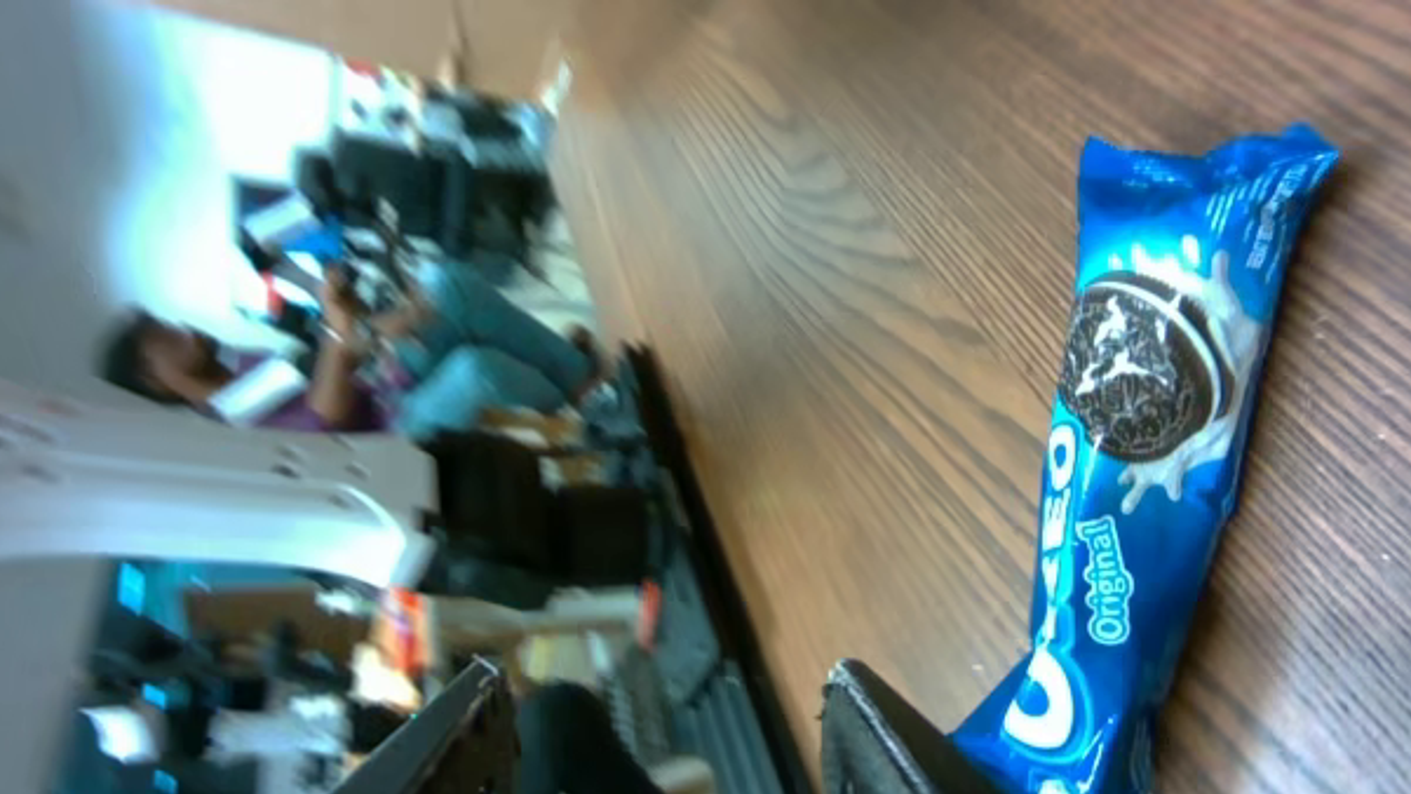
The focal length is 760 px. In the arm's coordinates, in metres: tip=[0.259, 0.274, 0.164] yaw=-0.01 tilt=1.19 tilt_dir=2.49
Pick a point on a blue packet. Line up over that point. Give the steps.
Blue packet: pixel (1191, 219)
Spot straight below the gripper: (1364, 632)
Error right in the picture: about -0.007 m
Error up in the picture: about 0.095 m
Picture right, in the arm's axes = (cos(yaw), sin(yaw)) = (cos(-0.01), sin(-0.01)) = (1.000, -0.010)
Picture up, in the arm's axes = (-sin(yaw), cos(yaw)) = (0.010, 1.000)
Move = error right * picture right + error up * picture up = -0.007 * (1.000, -0.010) + 0.095 * (0.010, 1.000) = (-0.006, 0.095) m
Goal = tip + move = (0.259, 0.274) + (-0.006, 0.095) = (0.253, 0.369) m
Length of the move = sqrt((-0.006)^2 + 0.095^2) = 0.095 m
Lined up before the move (within 0.02 m)? 0.095 >= 0.02, so no
